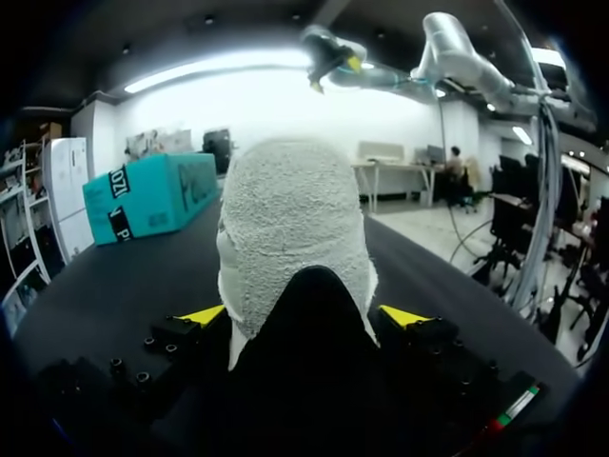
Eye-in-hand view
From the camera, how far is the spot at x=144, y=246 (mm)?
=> 283 millimeters
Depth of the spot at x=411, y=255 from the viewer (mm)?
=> 219 millimeters
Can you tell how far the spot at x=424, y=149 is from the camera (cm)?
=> 353.9 centimeters
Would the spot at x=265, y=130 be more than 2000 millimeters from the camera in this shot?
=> yes
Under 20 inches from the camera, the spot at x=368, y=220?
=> yes
